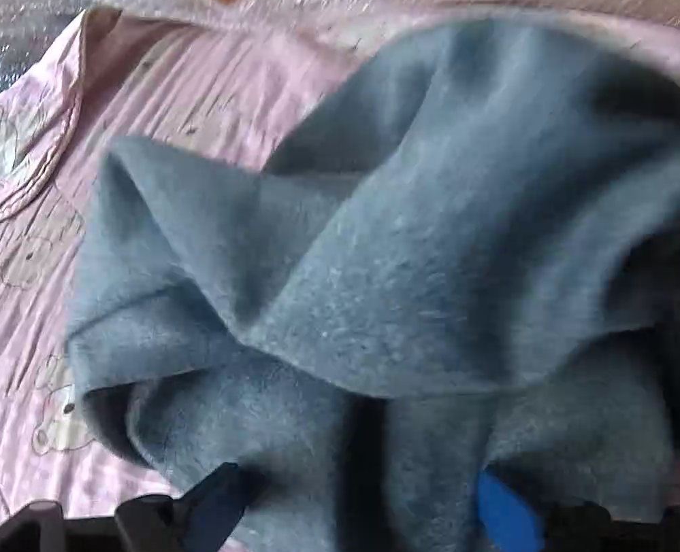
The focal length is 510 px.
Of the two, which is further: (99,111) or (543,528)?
(99,111)

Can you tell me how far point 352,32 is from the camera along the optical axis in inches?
13.81

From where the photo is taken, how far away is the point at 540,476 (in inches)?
4.90

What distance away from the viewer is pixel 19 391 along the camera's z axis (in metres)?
0.230

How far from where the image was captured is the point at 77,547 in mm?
78

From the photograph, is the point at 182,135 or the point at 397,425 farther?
the point at 182,135

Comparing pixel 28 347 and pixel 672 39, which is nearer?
pixel 28 347

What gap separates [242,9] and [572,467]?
0.368 metres

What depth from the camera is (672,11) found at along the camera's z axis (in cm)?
28.9

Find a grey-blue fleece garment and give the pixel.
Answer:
(426, 277)

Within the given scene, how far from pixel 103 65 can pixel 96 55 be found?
1.1 centimetres

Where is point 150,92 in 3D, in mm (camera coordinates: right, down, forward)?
(-144, -146, 357)

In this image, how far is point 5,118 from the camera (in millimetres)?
318

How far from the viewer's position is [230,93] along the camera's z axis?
0.338 metres

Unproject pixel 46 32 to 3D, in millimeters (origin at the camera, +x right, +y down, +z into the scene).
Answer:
(-252, -223, 356)

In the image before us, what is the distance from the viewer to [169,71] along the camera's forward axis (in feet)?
1.210

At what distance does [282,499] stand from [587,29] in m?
0.370
